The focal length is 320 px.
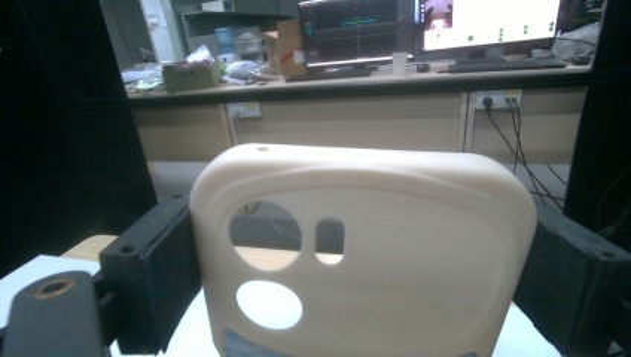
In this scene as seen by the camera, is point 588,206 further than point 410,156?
Yes

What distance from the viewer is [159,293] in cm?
6.9

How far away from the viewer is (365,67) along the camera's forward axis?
5.950 feet

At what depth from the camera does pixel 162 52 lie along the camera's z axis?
488.8 cm

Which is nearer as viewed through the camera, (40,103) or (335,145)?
(40,103)

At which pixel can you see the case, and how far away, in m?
[365, 252], 0.076 m

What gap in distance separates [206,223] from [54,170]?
1.60 m

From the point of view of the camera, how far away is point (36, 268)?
528mm

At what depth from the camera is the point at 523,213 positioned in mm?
70

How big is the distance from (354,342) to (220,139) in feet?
5.95

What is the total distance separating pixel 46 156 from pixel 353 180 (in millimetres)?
1607

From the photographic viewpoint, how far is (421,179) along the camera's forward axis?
2.74 inches

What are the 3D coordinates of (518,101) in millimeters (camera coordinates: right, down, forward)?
(848, -321, 1340)

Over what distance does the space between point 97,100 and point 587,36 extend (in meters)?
2.07

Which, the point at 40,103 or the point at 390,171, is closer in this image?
the point at 390,171

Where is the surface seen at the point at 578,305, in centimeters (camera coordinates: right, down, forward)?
(5.5, 2.7, 6.7)

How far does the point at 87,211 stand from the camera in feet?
4.71

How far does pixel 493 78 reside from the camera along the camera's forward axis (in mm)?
1141
